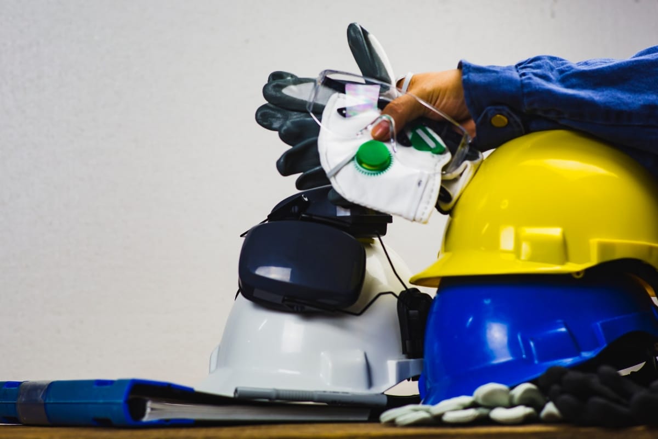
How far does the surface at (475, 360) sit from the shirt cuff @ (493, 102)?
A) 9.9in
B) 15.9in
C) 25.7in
A)
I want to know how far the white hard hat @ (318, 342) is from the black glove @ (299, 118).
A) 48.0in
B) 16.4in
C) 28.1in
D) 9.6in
D)
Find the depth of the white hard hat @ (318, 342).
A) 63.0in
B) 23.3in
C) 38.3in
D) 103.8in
C)
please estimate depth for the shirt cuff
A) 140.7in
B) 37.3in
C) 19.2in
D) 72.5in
B)
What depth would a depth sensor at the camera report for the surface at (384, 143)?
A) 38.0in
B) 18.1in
A)
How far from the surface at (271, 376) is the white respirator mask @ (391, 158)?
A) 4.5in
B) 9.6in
B)
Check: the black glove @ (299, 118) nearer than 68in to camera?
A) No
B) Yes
B)
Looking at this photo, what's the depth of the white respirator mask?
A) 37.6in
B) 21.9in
A)
